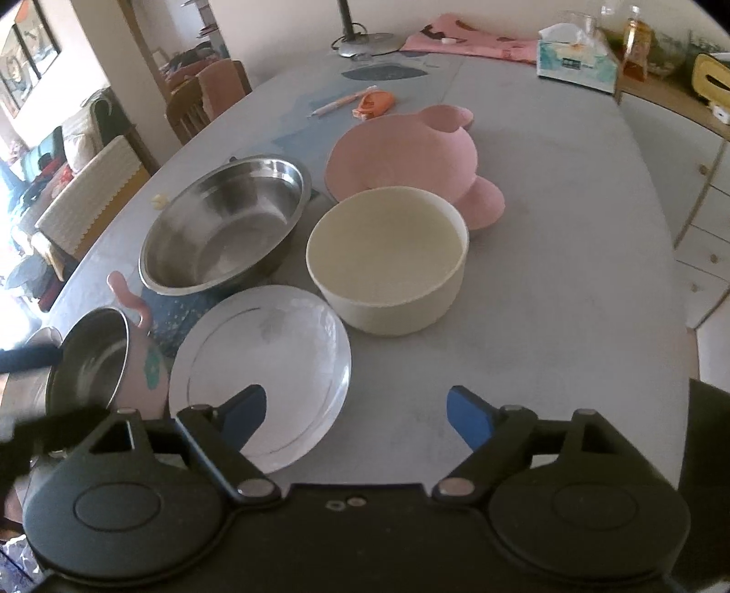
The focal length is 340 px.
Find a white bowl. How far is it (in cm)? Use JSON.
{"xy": [386, 256], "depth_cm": 25.9}
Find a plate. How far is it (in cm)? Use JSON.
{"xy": [279, 338], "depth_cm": 26.7}
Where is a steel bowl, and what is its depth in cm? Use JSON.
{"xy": [224, 233], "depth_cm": 36.1}
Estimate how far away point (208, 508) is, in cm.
4.7
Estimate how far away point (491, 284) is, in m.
0.26
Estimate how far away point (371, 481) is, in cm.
19.7
